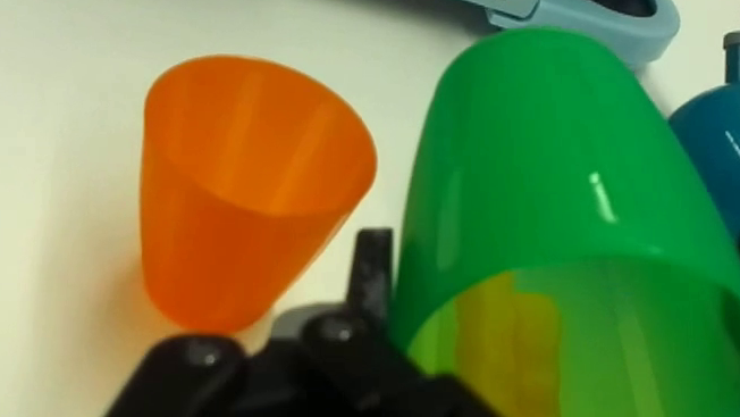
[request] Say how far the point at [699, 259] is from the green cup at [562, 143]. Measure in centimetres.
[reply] Straight line: 3.3 centimetres.
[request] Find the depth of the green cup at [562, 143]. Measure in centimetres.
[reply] It's about 15.4 centimetres away.
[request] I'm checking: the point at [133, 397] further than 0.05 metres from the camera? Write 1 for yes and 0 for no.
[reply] 1
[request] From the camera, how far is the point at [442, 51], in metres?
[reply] Around 0.488 metres.
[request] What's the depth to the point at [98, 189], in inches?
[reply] Its depth is about 12.8 inches.
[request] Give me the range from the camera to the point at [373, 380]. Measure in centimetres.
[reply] Close to 10.7 centimetres.
